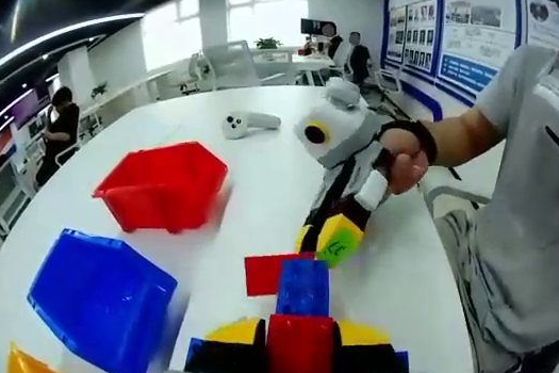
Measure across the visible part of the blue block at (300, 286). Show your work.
Real span ≈ 3.1 cm
Edge pixels: (279, 286), (329, 288)
Span in pixels = √((329 - 279)² + (288 - 286)²) = 50 px
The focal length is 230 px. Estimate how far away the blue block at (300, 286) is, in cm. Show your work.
Depth = focal length · real span / span in pixels = 230 · 3.1 / 50 = 14.3 cm
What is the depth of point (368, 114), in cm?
20.4
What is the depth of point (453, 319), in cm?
18.0
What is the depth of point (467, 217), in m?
0.374
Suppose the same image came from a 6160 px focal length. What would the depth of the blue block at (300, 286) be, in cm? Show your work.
Depth = focal length · real span / span in pixels = 6160 · 3.1 / 50 = 381.9 cm
